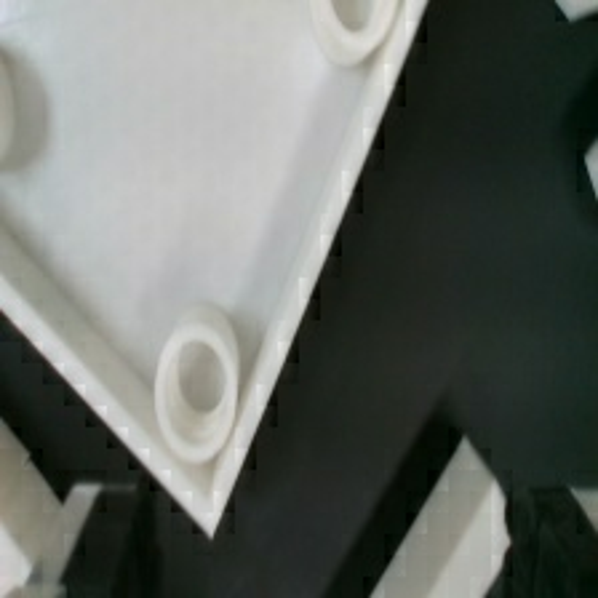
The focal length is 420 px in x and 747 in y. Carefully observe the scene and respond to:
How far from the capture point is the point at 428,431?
0.705ft

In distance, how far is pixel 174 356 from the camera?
0.557ft

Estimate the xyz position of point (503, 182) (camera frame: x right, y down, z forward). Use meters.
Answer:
(0.098, -0.031, 0.207)

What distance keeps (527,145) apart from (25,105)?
228 mm

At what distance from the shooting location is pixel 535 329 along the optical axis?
0.216 meters

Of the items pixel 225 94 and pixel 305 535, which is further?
pixel 305 535

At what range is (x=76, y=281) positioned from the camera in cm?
18.7

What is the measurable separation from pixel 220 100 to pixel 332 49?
51 millimetres

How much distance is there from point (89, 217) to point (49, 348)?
37mm

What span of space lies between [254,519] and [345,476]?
0.047m

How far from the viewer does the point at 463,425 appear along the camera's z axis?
21.7 centimetres

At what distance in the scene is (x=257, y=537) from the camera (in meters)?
0.210

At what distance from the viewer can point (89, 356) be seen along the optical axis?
176mm

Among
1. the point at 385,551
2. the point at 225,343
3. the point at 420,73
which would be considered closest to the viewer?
the point at 225,343

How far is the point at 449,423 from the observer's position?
21.6 cm

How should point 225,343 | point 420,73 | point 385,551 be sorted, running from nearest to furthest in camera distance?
point 225,343 → point 420,73 → point 385,551

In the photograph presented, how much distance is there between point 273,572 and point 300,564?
1.4cm

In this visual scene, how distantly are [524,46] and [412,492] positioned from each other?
134 mm

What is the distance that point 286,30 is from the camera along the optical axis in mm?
187

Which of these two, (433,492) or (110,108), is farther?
(433,492)

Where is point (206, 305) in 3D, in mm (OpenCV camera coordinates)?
(-44, 3, 194)

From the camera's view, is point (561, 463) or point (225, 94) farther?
point (561, 463)

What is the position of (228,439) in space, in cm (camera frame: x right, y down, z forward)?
(-3.2, 3.5, 18.0)
